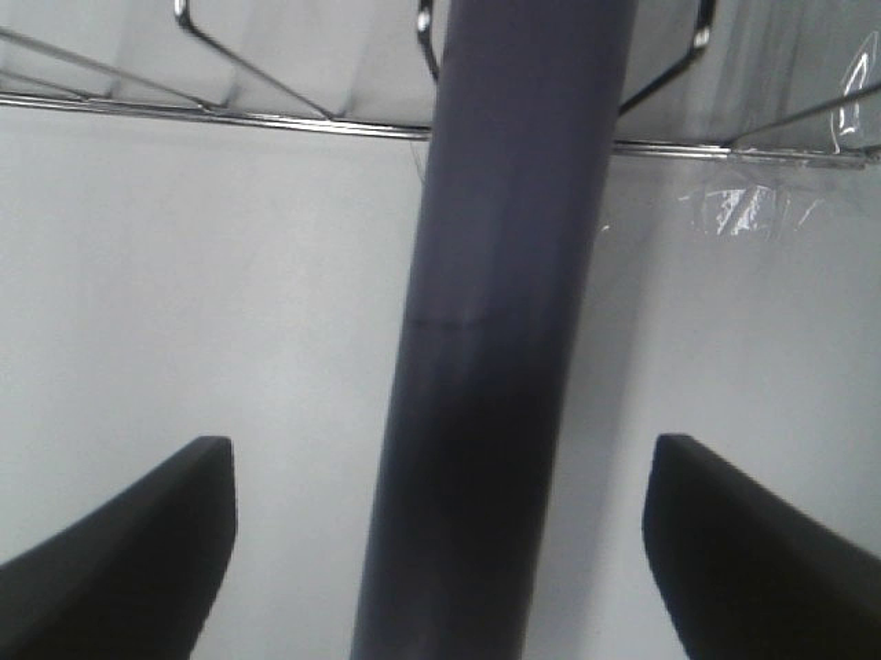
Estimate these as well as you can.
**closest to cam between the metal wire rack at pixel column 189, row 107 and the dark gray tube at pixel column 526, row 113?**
The dark gray tube

